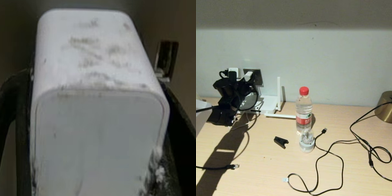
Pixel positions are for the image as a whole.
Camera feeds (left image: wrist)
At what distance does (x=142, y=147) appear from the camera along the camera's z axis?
0.10 m

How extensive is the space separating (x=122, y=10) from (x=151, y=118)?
4.3 cm

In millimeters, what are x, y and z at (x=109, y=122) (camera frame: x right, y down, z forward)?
(2, 6, 96)

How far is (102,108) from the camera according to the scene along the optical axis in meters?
0.09

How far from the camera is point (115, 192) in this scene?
0.10 metres

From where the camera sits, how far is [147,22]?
12.9 cm

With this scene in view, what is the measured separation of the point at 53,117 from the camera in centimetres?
9.4

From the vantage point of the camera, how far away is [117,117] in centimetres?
9.6

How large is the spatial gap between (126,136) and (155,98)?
0.037 feet

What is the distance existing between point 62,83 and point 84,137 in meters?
0.01

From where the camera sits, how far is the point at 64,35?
0.362 ft

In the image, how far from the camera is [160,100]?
0.10 m

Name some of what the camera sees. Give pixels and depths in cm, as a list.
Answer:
- adapter (99, 144): 9.9 cm

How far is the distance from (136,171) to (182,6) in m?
0.05

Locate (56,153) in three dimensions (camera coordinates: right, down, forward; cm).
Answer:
(-1.0, 1.3, 9.9)
